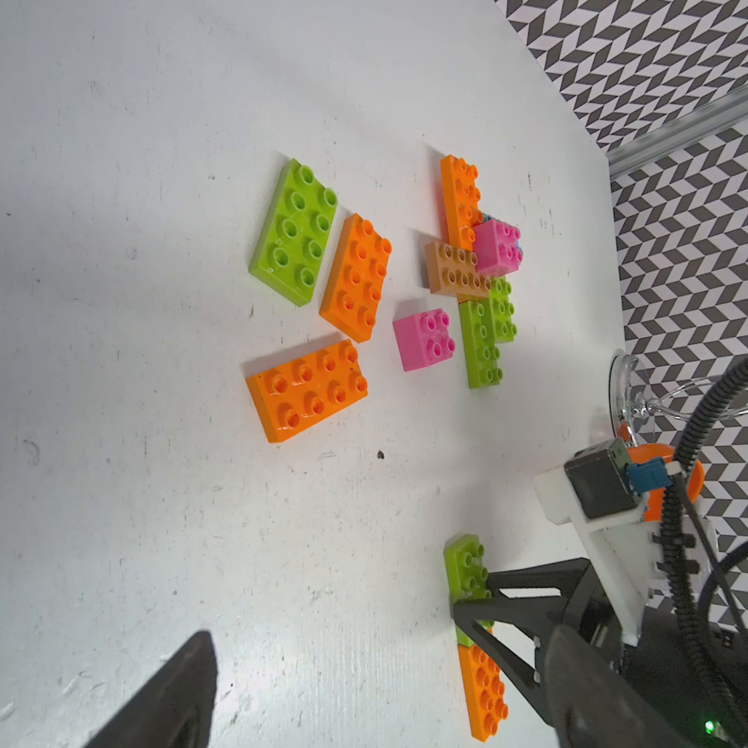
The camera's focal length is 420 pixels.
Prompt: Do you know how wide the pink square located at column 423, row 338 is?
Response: roughly 0.035 m

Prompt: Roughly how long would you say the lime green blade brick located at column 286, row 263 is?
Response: roughly 0.063 m

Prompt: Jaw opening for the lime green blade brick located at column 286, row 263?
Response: roughly 0.036 m

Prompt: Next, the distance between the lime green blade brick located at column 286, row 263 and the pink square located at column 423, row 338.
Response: roughly 0.102 m

